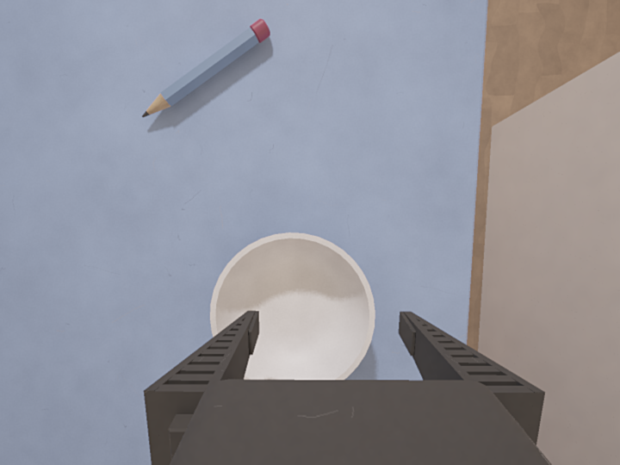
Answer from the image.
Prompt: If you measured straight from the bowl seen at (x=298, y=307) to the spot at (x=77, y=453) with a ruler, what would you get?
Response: 0.169 m

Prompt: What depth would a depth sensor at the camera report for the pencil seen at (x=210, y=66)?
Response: 0.192 m

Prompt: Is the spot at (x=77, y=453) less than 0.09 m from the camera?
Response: No

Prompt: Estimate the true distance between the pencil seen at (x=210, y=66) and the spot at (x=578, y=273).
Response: 0.625 m

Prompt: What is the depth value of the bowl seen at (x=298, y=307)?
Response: 0.198 m

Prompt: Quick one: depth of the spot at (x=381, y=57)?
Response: 0.200 m

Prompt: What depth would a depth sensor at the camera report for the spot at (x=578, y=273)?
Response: 0.527 m

